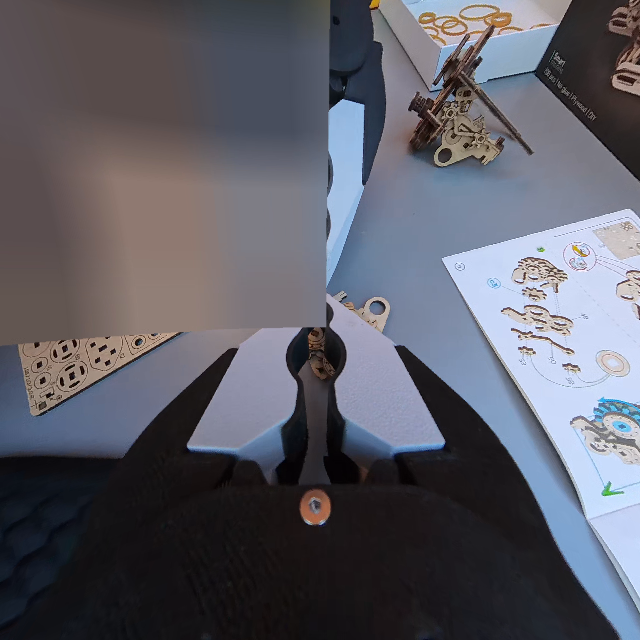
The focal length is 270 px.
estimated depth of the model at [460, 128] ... 0.199 meters
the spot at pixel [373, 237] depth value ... 0.197 meters
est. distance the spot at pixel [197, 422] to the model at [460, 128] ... 0.252 meters
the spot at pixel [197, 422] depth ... 0.070 meters
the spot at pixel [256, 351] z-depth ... 0.094 meters
